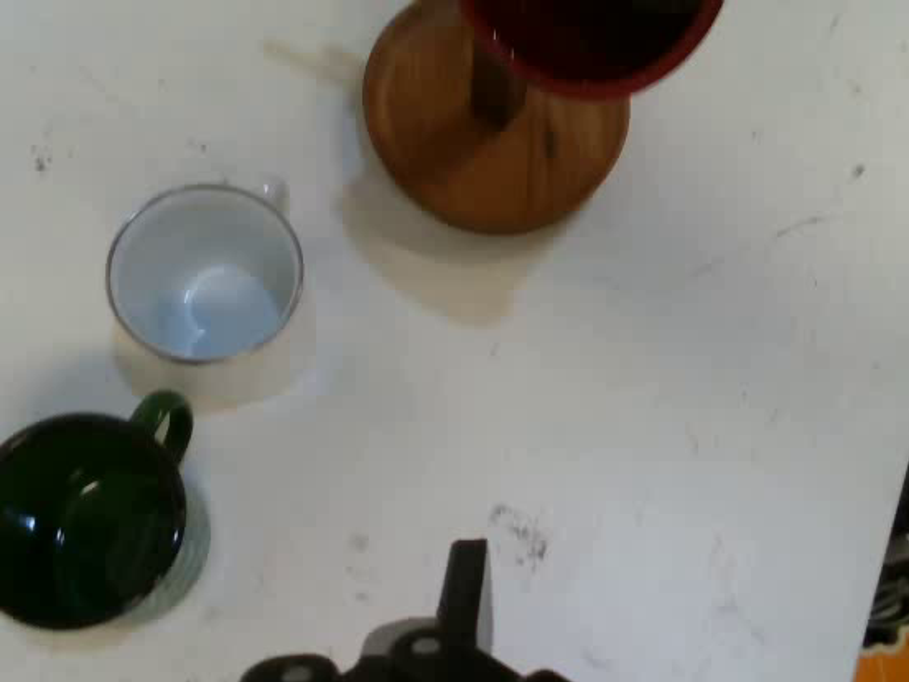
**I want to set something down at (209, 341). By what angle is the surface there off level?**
roughly 4 degrees

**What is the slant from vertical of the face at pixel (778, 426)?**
roughly 90 degrees

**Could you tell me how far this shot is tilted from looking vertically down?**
roughly 18 degrees

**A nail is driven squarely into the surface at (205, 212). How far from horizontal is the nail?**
roughly 1 degree

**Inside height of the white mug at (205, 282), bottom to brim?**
roughly 7.7 centimeters

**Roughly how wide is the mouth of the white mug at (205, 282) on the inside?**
roughly 8.2 centimeters

